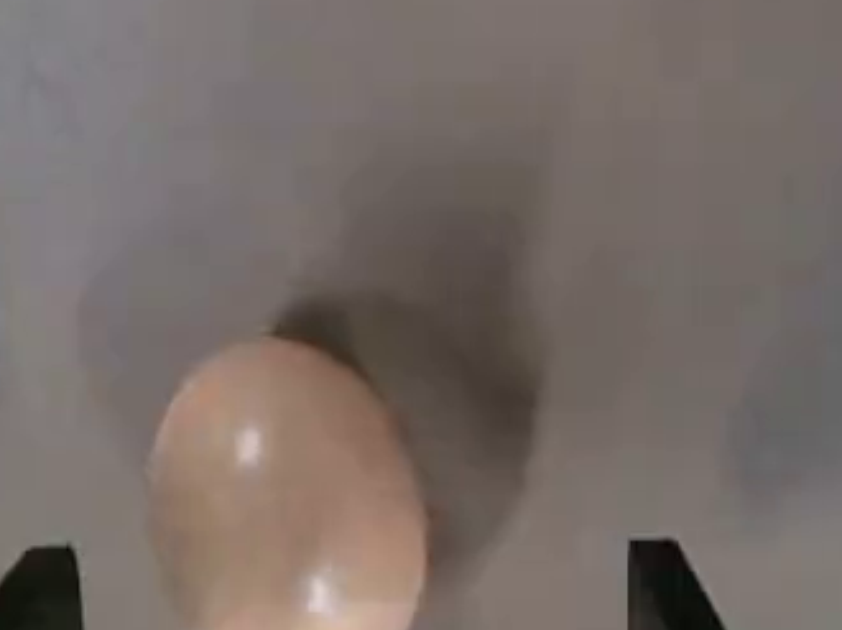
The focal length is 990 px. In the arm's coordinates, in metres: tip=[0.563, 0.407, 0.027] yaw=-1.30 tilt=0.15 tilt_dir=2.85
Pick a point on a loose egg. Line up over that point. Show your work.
Loose egg: at (287, 516)
Going straight down, the gripper lands at: (362, 554)
Offset right in the picture ≈ -0.010 m
Offset up in the picture ≈ 0.011 m
Picture right, in the arm's axes = (cos(yaw), sin(yaw)) = (cos(-1.30), sin(-1.30)) = (0.267, -0.964)
Picture up, in the arm's axes = (-sin(yaw), cos(yaw)) = (0.964, 0.267)
Move = offset right · picture right + offset up · picture up = -0.010 · (0.267, -0.964) + 0.011 · (0.964, 0.267) = (0.008, 0.013) m
Goal = tip + move = (0.563, 0.407) + (0.008, 0.013) = (0.571, 0.420) m
Length of the move = √(0.008² + 0.013²) = 0.015 m
Lined up before moving (within 0.02 m)? 0.015 < 0.02, so yes
